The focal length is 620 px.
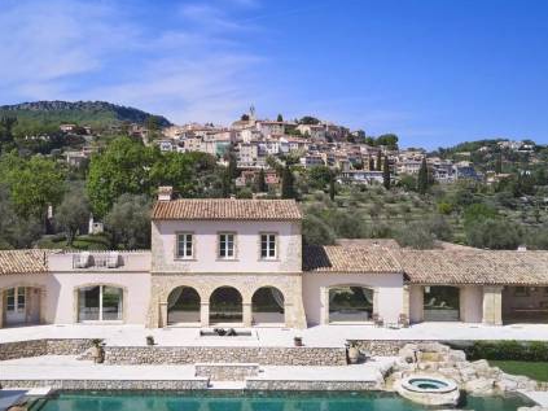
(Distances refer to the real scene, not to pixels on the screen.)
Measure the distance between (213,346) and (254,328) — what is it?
408cm

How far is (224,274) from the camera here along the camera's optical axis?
29.3m

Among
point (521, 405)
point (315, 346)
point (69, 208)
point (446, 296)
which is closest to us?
point (521, 405)

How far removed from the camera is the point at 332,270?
2993 cm

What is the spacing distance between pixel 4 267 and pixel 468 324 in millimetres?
22631

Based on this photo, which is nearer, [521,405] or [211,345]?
[521,405]

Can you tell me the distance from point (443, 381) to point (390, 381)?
1.92 meters

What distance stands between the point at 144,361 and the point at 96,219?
39.2m

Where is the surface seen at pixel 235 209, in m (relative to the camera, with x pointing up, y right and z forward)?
(-0.19, -1.92, 30.20)

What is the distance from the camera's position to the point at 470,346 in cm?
2660

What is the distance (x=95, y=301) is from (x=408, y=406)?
1857 centimetres

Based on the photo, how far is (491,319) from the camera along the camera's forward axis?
31.3 metres

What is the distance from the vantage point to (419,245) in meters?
45.6

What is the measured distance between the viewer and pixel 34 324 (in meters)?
29.6

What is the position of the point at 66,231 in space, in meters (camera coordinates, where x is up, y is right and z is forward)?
(-2.41, -19.17, 56.00)

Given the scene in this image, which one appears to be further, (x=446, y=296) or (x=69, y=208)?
(x=69, y=208)

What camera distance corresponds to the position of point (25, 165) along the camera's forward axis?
6889cm

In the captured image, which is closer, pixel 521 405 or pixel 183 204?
pixel 521 405

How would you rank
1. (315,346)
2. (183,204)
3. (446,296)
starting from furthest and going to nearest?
(446,296) → (183,204) → (315,346)

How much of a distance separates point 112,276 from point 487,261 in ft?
62.8

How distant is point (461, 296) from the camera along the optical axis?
31808mm

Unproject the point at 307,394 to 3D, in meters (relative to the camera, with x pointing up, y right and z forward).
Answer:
(-6.86, 1.20, 22.69)

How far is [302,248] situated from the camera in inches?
1227
